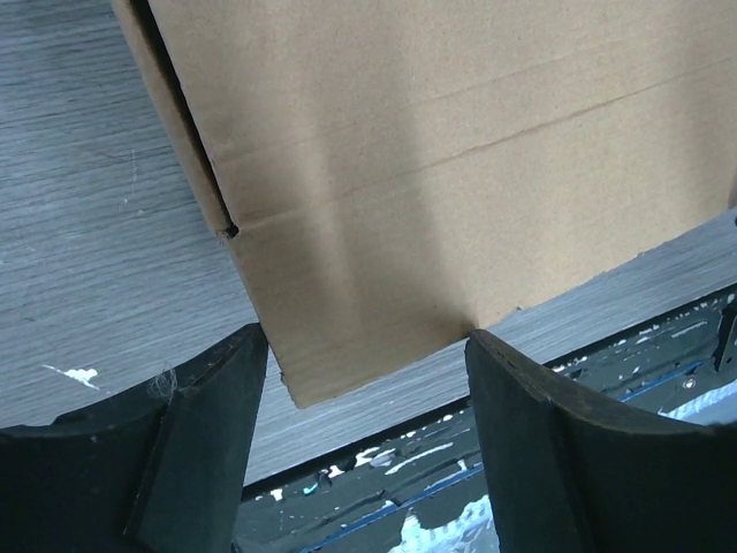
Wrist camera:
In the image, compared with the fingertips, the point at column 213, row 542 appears lower.
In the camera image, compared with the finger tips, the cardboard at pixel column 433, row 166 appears higher.
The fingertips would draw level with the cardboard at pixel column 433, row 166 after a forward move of 2.4 cm.
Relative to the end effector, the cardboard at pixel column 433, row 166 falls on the right.
